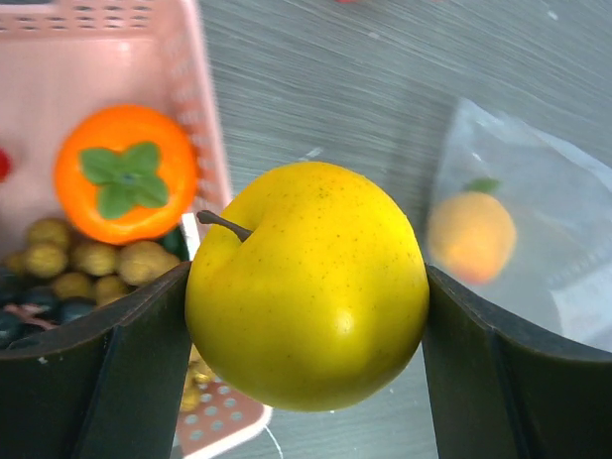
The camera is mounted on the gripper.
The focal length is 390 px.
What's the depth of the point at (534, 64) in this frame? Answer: 45.1cm.
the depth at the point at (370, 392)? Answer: 10.7cm.
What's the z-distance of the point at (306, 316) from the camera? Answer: 9.5cm.
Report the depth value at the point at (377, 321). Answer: 10.0cm.
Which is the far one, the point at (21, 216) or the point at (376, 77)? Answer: The point at (376, 77).
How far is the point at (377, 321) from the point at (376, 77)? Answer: 31.0cm.
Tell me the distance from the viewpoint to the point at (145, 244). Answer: 23.5cm.
